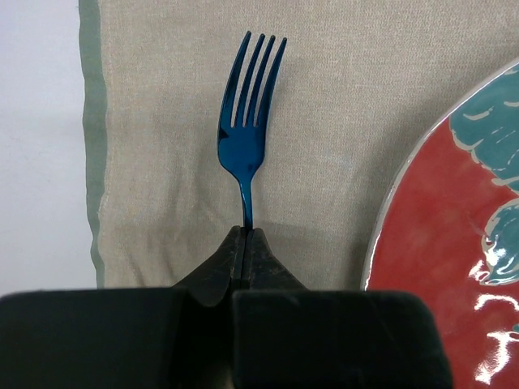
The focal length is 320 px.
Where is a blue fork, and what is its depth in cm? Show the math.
Position in the image: (242, 137)
Edges: (219, 125), (265, 134)
Size in the image = √((265 − 219)² + (134 − 125)²) = 47 px
Real size ≈ 2.0 cm
Distance = focal length × real size ÷ size in the image = 320 × 2.0 ÷ 47 = 13.6 cm
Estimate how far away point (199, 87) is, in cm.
15.6
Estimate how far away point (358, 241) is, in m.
0.144
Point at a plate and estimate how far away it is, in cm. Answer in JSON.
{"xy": [443, 246], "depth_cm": 12.9}
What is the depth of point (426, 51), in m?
0.127
